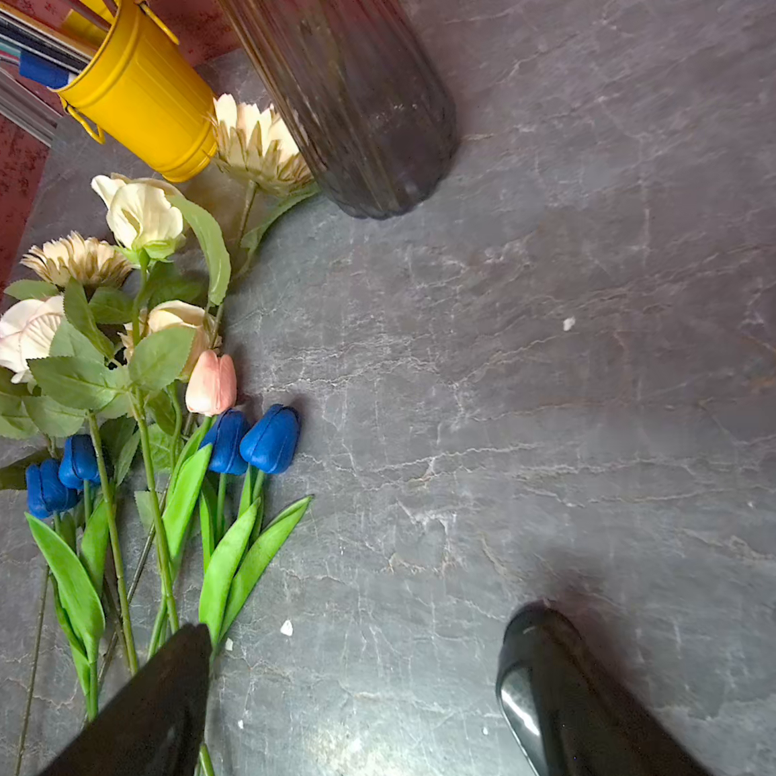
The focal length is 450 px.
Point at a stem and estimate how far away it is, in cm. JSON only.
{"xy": [118, 561], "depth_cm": 34.3}
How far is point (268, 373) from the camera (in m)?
0.34
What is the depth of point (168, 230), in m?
0.37
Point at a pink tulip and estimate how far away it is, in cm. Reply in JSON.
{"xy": [212, 384], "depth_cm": 32.9}
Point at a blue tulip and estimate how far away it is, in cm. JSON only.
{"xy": [271, 441], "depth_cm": 29.4}
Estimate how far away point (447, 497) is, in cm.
26.1
